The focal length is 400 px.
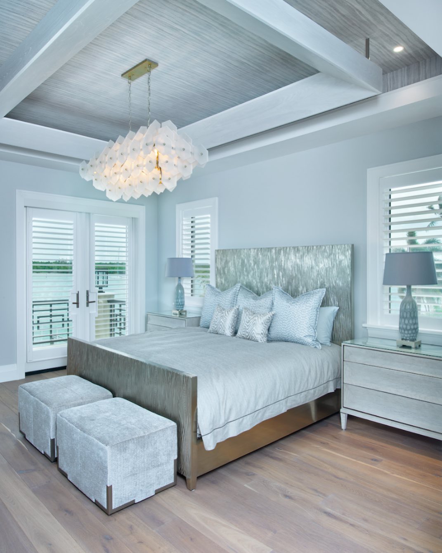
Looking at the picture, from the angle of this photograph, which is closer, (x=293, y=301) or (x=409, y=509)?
(x=409, y=509)

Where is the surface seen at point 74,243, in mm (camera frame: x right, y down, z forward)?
(-1881, -420, 5176)

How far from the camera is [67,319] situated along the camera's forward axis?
16.8ft

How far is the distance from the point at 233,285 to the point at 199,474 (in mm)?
2558

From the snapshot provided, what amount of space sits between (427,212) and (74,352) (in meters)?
3.28

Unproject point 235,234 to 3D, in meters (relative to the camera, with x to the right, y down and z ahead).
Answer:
(0.18, -0.51, 4.88)

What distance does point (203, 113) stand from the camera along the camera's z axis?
3.98m

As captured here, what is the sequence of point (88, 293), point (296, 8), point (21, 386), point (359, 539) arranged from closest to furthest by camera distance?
point (359, 539), point (296, 8), point (21, 386), point (88, 293)

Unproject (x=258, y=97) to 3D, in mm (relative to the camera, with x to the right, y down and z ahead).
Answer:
(340, -1599, 3596)

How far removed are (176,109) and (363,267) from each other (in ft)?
7.61

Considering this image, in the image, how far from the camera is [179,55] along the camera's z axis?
288cm

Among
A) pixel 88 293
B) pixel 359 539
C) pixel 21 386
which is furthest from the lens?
pixel 88 293

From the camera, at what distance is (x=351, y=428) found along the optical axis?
3328mm

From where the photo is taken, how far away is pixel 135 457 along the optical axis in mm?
2152

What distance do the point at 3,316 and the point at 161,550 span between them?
141 inches

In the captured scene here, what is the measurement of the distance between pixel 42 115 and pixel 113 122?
679mm

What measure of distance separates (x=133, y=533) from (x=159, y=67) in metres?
3.05

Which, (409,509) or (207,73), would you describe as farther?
(207,73)

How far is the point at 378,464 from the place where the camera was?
2686 mm

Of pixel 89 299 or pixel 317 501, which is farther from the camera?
pixel 89 299

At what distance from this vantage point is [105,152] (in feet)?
10.3

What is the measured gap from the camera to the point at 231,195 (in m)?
4.93

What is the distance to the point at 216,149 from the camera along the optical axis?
4410 millimetres
